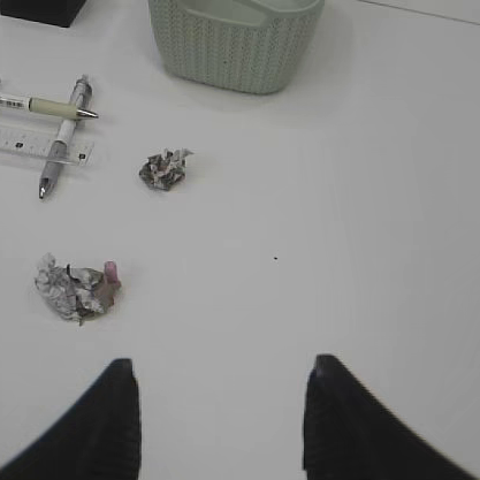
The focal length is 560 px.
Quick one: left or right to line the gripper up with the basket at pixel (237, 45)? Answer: right
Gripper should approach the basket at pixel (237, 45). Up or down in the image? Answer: up
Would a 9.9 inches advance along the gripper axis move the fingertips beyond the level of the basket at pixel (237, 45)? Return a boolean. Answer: False
